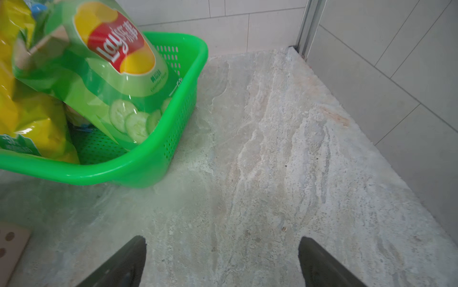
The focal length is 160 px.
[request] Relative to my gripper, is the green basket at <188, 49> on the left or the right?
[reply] left
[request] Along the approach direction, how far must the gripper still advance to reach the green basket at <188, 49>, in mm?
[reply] ~256 mm
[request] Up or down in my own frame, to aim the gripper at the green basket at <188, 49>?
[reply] up
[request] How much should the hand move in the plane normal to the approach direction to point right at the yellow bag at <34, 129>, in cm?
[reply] left: 22.3 cm, then up: 2.6 cm
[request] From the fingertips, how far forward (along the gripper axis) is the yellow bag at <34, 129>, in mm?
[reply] ~115 mm
